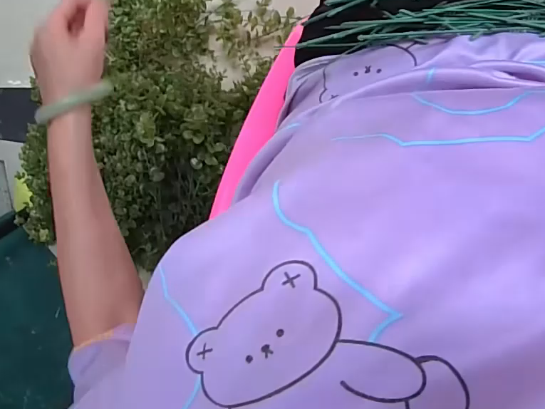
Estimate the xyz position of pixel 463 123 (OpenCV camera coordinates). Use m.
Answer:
(0.086, -0.036, 0.182)

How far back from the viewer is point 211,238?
186 mm

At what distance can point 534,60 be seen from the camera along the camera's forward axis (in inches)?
7.96

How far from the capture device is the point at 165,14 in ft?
2.328

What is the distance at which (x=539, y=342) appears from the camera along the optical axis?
0.124 meters

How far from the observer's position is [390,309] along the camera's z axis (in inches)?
5.64

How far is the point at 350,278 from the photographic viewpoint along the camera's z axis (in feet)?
0.498

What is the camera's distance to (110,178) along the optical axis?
796 mm

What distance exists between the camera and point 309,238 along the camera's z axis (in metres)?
0.165

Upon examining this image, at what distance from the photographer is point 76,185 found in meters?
0.319
